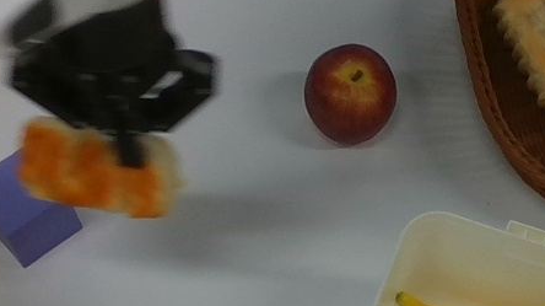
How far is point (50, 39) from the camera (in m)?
0.60
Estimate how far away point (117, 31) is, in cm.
59.3
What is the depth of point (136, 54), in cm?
61.8
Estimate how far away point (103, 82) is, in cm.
66.3
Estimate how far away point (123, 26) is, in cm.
59.3
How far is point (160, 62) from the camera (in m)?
0.65
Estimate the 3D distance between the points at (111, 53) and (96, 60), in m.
0.01
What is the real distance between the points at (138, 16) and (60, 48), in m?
0.05
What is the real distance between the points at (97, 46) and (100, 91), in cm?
7.6
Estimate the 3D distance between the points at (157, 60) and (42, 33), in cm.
7.1
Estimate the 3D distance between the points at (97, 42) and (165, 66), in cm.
6.1
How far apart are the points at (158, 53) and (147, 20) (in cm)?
3.6
